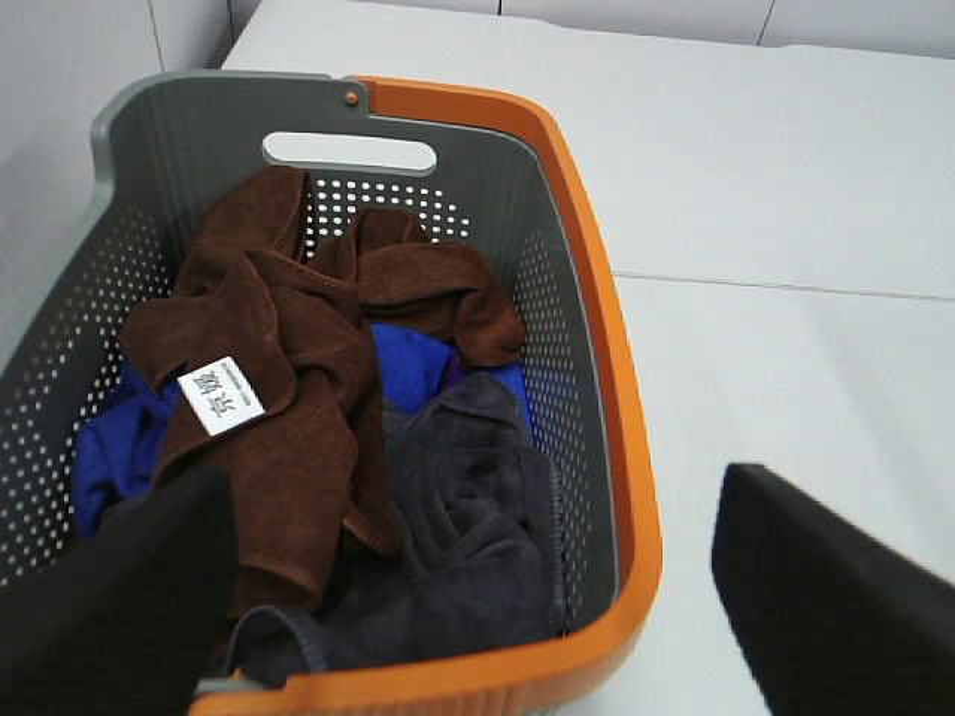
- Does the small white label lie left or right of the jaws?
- Left
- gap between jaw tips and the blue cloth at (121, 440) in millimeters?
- ~318 mm
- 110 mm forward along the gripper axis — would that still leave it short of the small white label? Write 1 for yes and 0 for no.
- 1
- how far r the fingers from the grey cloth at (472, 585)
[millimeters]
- ~210 mm
